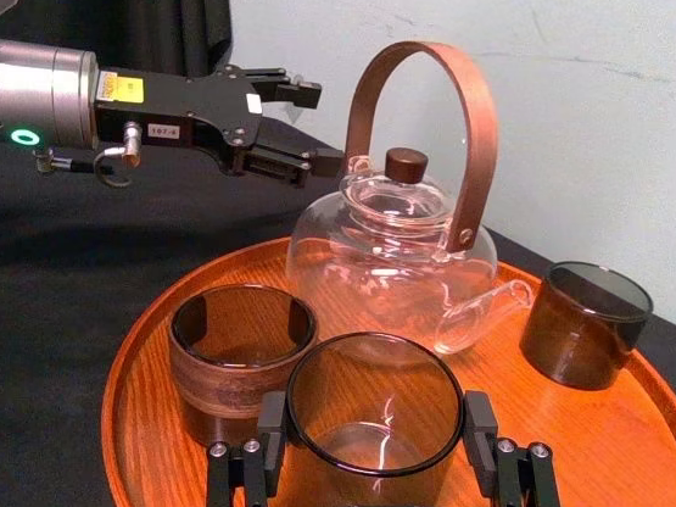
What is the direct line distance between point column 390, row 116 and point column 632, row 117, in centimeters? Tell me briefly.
The distance from point column 390, row 116 to point column 632, row 117 is 30.9 cm.
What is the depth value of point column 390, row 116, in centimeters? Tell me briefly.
The camera is separated from point column 390, row 116 by 64.0 cm.
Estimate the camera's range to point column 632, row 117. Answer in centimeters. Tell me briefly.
The distance from the camera to point column 632, row 117 is 39.9 cm.
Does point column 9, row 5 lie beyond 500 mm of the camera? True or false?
False
